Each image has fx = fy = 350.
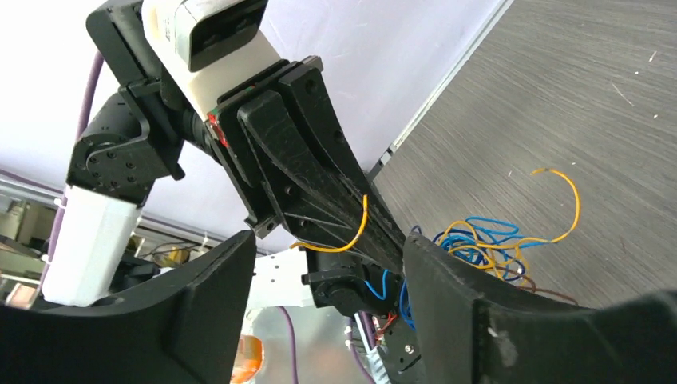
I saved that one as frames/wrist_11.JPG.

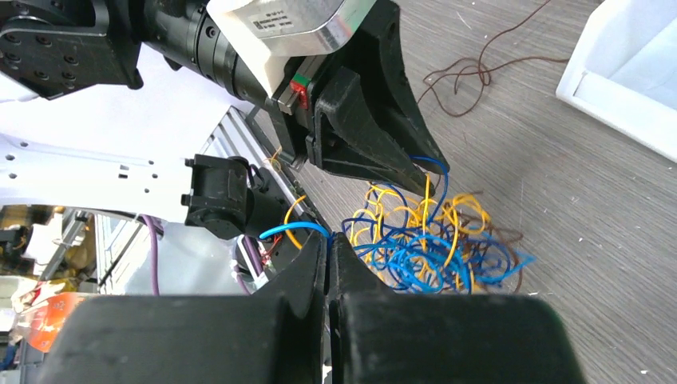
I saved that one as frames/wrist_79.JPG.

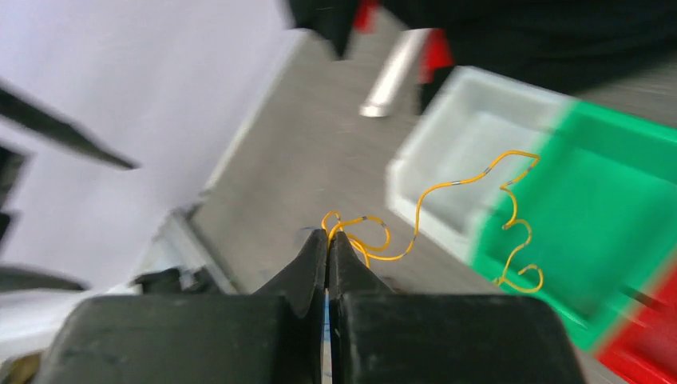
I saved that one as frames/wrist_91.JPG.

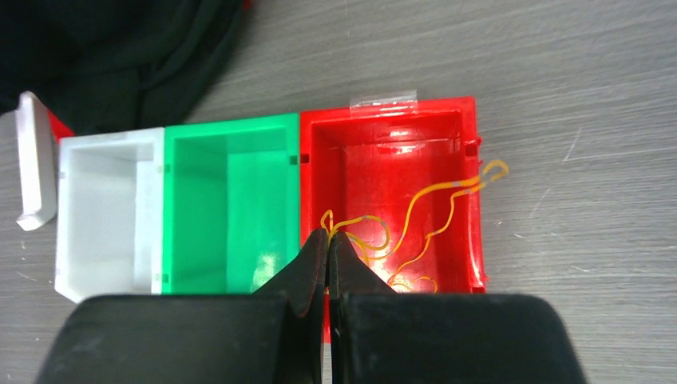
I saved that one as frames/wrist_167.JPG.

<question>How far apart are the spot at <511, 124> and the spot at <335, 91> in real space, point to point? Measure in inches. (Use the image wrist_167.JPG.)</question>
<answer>6.2 inches</answer>
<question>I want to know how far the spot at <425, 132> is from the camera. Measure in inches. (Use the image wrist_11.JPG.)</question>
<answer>22.7 inches</answer>
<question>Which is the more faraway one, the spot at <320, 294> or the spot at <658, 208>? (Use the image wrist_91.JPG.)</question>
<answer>the spot at <658, 208></answer>
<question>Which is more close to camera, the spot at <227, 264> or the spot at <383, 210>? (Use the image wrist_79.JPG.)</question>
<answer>the spot at <383, 210></answer>
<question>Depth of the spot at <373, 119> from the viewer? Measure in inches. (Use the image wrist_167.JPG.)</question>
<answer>9.4 inches</answer>
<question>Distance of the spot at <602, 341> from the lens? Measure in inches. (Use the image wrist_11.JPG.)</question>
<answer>1.7 inches</answer>
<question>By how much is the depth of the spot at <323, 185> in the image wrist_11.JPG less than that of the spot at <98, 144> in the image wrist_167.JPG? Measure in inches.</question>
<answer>4.7 inches</answer>
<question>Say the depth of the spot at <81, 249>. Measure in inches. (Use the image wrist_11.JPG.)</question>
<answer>12.5 inches</answer>
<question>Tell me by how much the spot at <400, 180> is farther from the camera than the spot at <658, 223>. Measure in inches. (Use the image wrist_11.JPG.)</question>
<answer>11.8 inches</answer>
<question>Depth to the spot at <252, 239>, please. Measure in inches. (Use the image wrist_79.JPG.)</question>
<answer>21.4 inches</answer>
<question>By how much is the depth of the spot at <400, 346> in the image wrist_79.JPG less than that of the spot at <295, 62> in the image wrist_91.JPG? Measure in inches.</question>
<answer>26.2 inches</answer>
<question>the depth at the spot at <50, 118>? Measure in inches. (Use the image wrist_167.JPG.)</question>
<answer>16.4 inches</answer>
